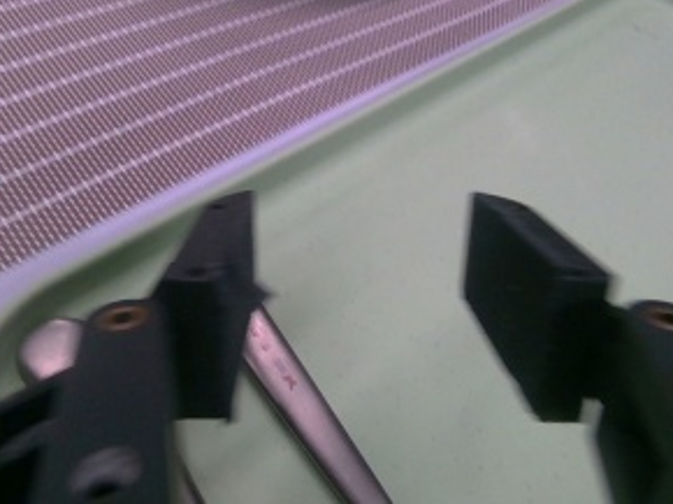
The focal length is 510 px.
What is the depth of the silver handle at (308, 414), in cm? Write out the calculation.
Real span ≈ 1.1 cm
Endpoints: (288, 428), (325, 403)
Apparent span = √((325 - 288)² + (428 - 403)²) = 45 px
Distance = focal length × real span / apparent span = 510 × 1.1 / 45 = 12.5 cm
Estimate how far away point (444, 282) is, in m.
0.155
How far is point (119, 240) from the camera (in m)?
0.127
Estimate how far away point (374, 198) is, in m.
0.164
